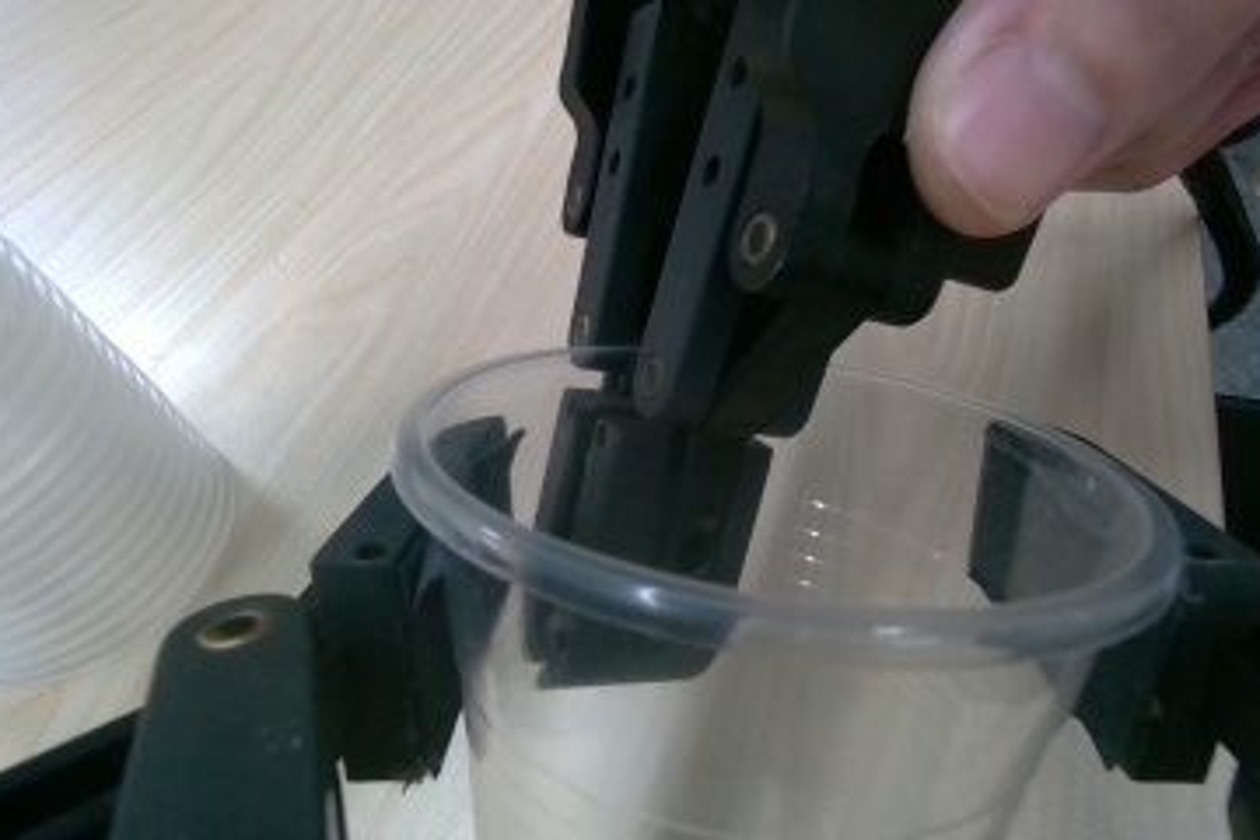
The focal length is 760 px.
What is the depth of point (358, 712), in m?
0.073
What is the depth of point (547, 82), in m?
0.311
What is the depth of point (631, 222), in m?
0.111
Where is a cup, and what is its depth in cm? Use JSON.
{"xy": [852, 708], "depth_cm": 5.8}
